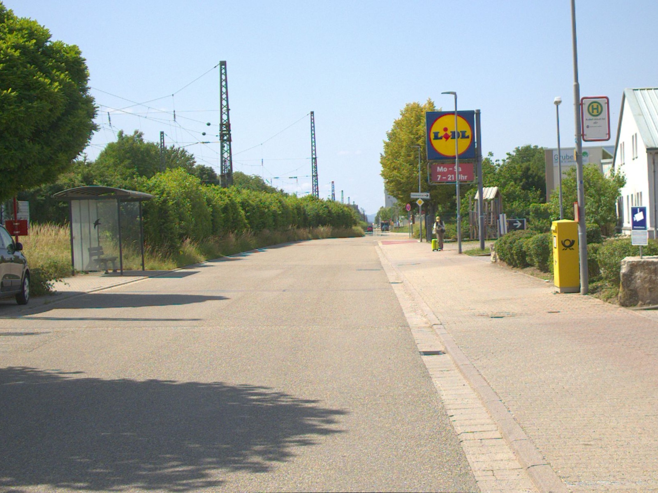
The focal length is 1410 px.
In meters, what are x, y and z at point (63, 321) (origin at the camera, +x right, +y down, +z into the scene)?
(-3.97, 1.11, 21.18)

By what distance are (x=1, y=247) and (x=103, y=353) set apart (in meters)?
8.45

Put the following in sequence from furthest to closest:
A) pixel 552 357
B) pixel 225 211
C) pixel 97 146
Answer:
pixel 225 211 → pixel 97 146 → pixel 552 357

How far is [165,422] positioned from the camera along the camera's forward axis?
34.3 feet

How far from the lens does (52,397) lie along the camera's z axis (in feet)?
39.8

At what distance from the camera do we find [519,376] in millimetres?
13076

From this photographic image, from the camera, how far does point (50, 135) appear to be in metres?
28.2

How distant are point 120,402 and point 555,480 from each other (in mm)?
4801

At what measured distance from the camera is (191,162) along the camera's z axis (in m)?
59.7

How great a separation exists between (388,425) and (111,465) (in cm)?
237

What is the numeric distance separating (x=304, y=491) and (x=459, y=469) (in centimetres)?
107

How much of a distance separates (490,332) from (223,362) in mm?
4337

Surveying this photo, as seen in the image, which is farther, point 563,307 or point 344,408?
point 563,307

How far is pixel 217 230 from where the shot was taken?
203 ft

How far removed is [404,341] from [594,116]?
891 cm

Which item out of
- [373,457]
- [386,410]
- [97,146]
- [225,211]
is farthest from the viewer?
[225,211]

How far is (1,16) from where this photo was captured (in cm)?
2761

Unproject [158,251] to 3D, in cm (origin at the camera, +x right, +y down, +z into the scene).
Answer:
(-563, 15, 4661)

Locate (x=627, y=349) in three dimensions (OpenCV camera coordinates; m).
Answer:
(3.23, 1.11, 15.21)

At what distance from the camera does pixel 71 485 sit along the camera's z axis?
8131mm

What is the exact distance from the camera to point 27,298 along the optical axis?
26.6 metres

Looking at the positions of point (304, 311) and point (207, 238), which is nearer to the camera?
point (304, 311)

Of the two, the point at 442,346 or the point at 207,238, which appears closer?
the point at 442,346
